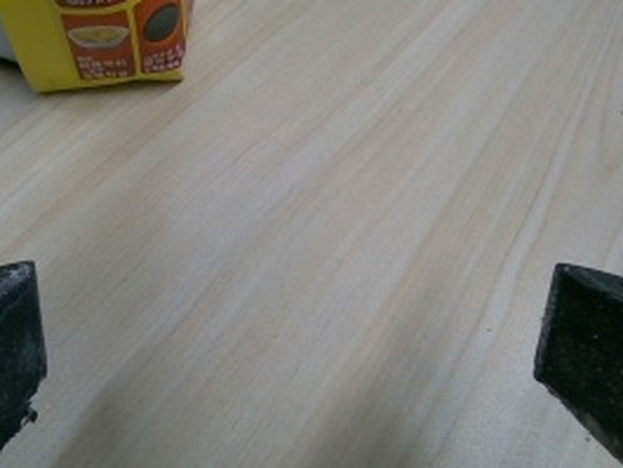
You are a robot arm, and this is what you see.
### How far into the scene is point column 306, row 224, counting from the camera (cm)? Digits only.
14.5

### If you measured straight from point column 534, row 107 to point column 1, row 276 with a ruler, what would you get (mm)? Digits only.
178

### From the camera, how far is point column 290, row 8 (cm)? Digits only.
19.6

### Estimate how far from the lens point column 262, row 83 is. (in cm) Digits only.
17.1

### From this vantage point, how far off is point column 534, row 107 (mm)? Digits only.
189

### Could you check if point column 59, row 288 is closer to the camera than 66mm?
No.

